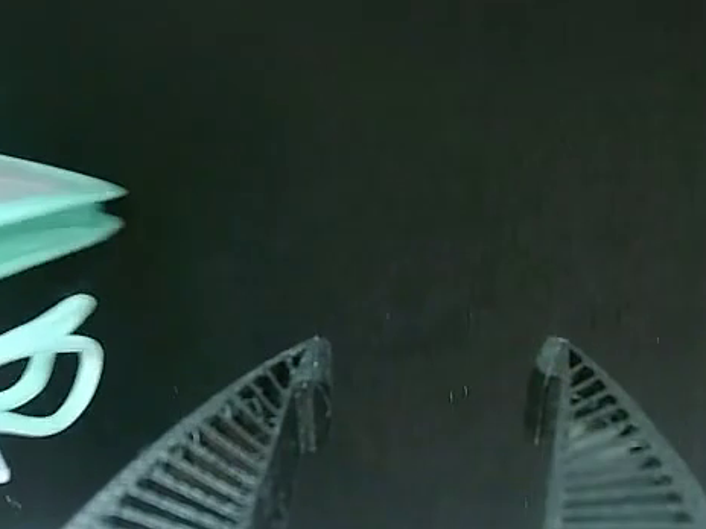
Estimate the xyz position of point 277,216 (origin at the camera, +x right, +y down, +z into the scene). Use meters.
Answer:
(-0.033, -0.021, 0.302)

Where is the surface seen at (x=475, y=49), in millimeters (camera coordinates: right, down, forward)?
(56, -98, 311)

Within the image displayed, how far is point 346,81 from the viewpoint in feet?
1.022

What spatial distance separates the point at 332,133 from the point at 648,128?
0.462 ft

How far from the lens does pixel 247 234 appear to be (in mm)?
301

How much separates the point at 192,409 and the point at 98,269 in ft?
0.241

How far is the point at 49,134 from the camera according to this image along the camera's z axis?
313 mm

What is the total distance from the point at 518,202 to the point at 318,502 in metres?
0.152

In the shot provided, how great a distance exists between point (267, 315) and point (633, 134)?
180mm

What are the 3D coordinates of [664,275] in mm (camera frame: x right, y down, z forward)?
(133, 5, 289)

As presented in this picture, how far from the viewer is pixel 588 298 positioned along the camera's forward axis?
0.949 ft

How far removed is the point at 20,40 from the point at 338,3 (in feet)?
0.480

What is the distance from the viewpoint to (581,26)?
0.311m

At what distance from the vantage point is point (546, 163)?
0.300m

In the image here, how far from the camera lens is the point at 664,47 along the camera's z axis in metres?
0.308

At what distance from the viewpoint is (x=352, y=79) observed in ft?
1.021

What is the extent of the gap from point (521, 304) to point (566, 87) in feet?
0.332

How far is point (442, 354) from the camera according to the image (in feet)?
0.946
